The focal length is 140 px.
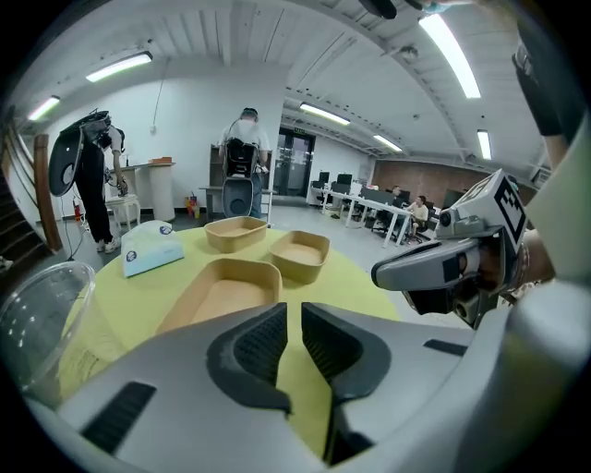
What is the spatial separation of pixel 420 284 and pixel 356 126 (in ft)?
15.454

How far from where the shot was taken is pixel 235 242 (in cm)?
29.4

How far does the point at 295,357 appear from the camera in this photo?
0.397 feet

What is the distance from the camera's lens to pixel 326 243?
13.87 inches

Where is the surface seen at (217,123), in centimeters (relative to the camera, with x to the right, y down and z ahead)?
(-109.3, -158.4, 147.3)

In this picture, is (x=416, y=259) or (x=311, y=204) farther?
(x=311, y=204)

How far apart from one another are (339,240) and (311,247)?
2.136 metres

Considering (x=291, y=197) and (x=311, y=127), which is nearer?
(x=311, y=127)

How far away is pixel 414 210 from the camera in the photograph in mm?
2746

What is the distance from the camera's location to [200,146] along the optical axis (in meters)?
1.522

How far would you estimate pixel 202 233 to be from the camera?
0.366 metres

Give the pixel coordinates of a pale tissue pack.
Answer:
[151,248]

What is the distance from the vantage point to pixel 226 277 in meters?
0.213

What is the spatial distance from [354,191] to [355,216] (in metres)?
1.510

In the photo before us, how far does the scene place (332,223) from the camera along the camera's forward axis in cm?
344.5

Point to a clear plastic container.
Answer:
[42,314]

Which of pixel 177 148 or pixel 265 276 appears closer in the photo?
pixel 265 276

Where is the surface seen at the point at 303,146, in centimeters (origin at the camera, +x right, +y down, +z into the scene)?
(25.5, -308.5, 427.1)

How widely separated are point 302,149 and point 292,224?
3133mm
